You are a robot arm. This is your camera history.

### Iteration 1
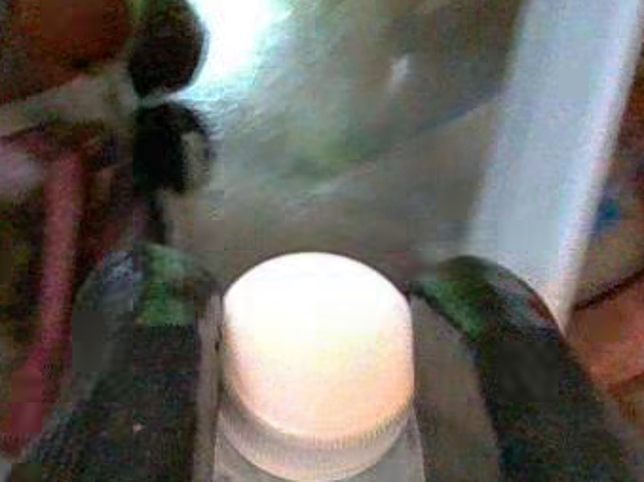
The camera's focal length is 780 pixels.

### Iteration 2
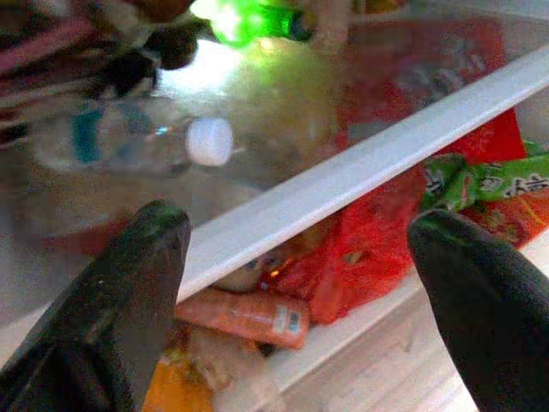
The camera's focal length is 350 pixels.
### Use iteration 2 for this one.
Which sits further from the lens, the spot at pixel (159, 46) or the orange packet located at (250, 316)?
The spot at pixel (159, 46).

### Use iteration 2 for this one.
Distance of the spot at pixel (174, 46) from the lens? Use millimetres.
Approximately 382 millimetres.

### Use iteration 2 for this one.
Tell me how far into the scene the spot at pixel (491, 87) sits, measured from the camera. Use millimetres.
Approximately 264 millimetres.

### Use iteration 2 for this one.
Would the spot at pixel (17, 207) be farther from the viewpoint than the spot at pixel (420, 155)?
Yes.

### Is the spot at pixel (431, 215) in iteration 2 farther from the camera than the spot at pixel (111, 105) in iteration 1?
No.

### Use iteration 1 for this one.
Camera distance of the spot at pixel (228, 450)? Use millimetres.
Approximately 107 millimetres.

